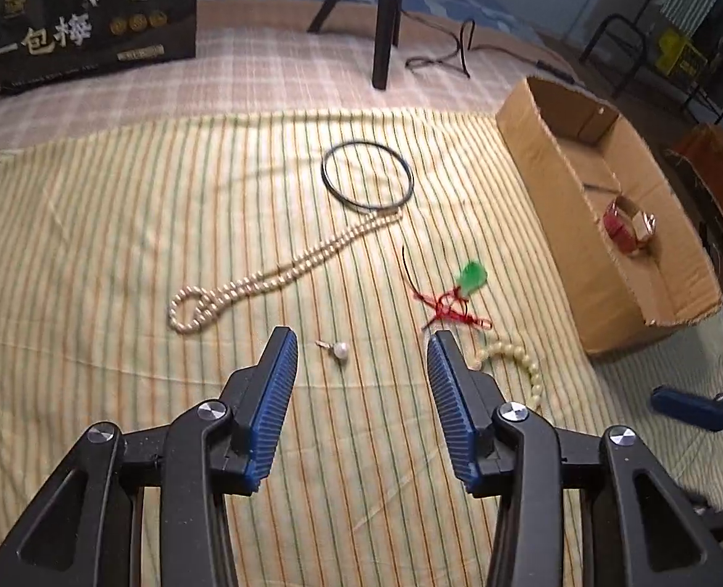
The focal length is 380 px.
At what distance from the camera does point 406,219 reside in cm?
26.2

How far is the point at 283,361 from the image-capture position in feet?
0.354

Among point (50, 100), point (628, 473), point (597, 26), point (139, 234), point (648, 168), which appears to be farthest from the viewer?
point (597, 26)

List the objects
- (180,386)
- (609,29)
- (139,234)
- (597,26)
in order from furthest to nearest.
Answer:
(597,26) → (609,29) → (139,234) → (180,386)

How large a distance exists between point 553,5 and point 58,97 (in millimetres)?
2195

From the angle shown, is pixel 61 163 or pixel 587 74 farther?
pixel 587 74

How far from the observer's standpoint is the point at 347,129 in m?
0.285

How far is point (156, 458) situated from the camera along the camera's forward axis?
0.070 metres

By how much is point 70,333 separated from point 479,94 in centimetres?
44.2

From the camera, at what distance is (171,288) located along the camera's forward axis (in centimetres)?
19.8

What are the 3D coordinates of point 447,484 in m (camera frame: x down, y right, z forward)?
(0.107, 0.047, 0.188)

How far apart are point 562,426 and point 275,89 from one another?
34.8 cm

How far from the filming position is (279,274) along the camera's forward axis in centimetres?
21.9

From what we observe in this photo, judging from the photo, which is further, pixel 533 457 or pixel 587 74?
pixel 587 74

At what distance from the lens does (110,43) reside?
236 mm

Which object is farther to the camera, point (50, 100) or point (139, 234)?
point (50, 100)

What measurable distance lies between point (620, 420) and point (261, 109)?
377mm

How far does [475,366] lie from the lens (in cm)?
21.9

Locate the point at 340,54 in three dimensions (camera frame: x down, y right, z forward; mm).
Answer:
(-252, -23, 346)

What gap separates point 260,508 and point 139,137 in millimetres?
261

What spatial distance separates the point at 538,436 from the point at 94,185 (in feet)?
0.915

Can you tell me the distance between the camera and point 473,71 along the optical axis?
0.399 meters

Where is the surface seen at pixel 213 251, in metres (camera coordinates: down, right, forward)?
(-0.023, -0.088, 0.214)
